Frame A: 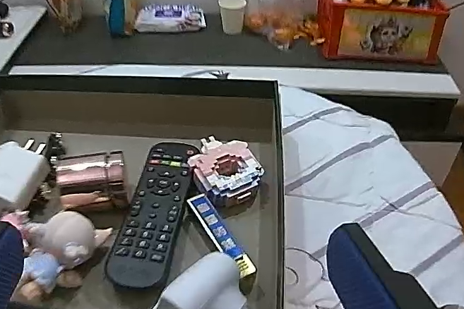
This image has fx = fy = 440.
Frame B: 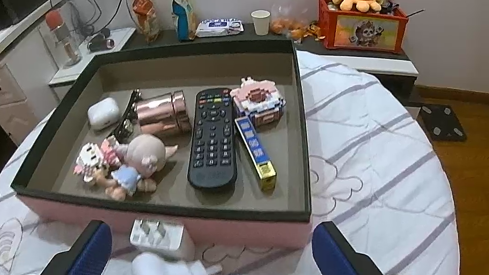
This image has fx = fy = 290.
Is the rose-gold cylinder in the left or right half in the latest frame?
Left.
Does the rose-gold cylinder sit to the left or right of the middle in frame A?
Left.
